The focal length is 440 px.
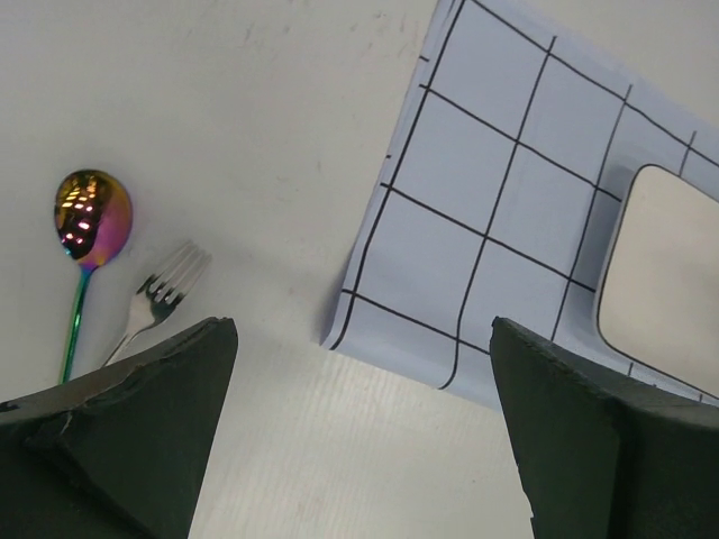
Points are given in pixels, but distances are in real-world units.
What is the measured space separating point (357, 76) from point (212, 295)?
180mm

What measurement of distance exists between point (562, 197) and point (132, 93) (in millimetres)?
316

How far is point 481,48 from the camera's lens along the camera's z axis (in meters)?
0.337

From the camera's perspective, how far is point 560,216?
1.148 feet

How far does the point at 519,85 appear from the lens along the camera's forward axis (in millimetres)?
346

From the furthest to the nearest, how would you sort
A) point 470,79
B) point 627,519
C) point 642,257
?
point 642,257, point 470,79, point 627,519

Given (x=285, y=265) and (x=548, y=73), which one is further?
(x=548, y=73)

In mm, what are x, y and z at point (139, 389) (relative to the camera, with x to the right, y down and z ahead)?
(-44, 23, 88)

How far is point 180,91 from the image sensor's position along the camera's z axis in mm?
272

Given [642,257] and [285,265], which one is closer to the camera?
[285,265]

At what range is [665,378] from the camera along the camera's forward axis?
34.0cm

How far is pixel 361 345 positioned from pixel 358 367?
26 mm

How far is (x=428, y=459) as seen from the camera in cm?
30.6

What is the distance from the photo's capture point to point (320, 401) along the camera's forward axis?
28.6 cm

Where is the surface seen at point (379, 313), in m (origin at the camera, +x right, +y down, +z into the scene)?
(0.012, 0.026, 0.286)

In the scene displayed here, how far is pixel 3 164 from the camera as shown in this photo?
24.2cm

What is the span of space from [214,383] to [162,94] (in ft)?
0.703

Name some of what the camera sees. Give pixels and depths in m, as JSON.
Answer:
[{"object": "spoon", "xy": [92, 216], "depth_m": 0.232}]
